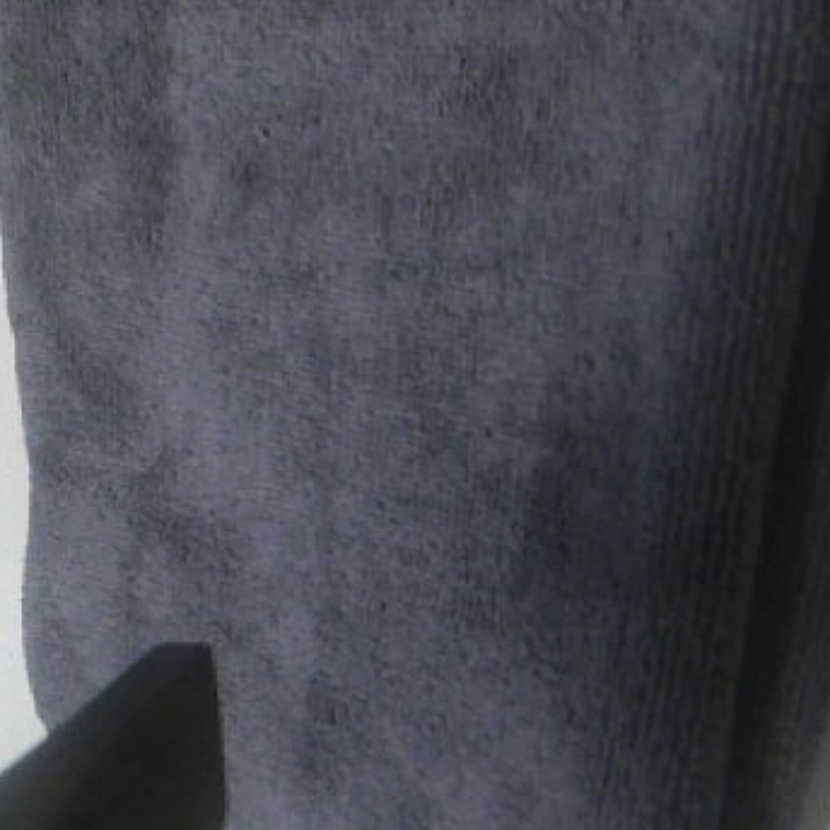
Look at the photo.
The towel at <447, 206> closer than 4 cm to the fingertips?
no
